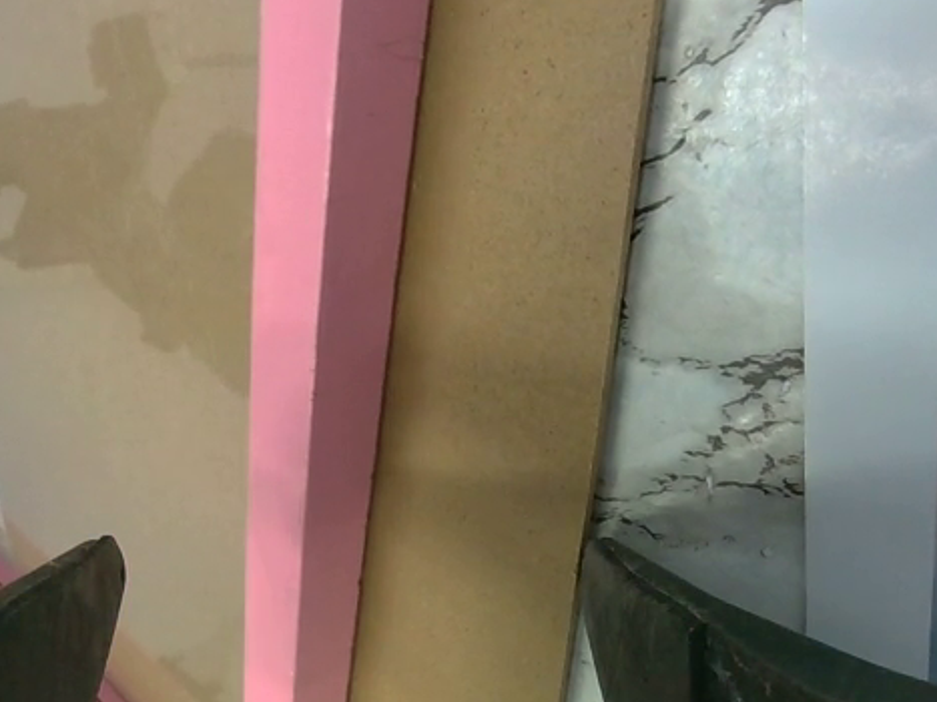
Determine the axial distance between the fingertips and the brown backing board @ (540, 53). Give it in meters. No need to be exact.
about 0.05 m
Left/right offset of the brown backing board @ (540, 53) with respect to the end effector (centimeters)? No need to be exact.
right by 3 cm
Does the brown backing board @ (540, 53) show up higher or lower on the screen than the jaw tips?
higher
